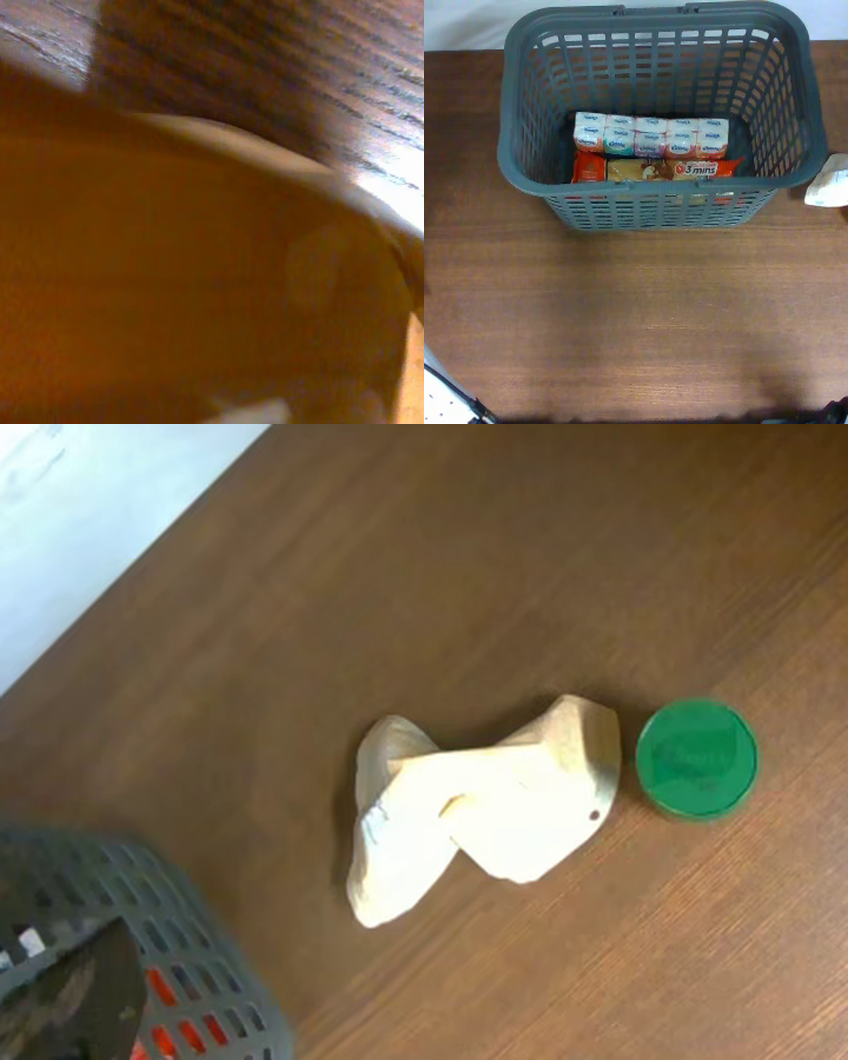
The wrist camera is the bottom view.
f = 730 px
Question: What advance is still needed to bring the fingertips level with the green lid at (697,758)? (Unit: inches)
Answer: 10.9 inches.

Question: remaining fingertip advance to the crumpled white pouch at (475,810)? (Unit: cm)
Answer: 30.8 centimetres.

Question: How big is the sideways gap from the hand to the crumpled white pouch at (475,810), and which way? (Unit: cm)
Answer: 3.2 centimetres left.

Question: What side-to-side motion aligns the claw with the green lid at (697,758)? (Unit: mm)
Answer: 93 millimetres right.

